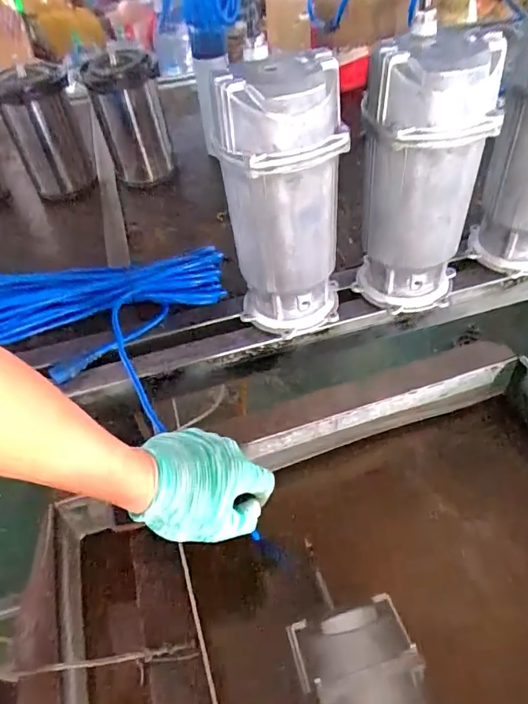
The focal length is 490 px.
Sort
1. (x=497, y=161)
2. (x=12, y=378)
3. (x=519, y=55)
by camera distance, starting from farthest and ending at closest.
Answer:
(x=497, y=161) > (x=519, y=55) > (x=12, y=378)

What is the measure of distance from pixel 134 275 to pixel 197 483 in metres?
0.38

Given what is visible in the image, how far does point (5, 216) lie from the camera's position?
3.204 ft

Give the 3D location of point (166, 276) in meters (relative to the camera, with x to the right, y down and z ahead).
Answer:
(-0.139, -0.107, 0.696)

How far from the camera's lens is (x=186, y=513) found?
1.349ft

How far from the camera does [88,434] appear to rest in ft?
1.18

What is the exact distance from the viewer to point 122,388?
62.0 centimetres

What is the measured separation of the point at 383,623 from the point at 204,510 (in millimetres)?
228

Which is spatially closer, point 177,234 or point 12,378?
point 12,378

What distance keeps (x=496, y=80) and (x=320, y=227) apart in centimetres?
21.5

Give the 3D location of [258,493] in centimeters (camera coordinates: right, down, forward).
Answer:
(-0.6, 13.2, 46.0)

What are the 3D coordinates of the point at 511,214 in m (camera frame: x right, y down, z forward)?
(0.326, -0.182, 0.646)

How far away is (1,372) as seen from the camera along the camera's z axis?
309 millimetres

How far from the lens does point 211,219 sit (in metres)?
0.93

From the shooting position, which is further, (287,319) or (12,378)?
(287,319)

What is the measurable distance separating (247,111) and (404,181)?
0.19 metres

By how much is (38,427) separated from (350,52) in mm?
1186

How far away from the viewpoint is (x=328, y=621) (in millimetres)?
492

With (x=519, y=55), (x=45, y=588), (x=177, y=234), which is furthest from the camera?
(x=177, y=234)

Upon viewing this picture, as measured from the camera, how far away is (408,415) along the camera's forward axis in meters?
0.60

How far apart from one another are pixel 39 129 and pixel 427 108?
0.75 m

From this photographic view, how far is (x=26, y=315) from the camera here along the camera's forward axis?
703 mm

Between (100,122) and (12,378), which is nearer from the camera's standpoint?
(12,378)
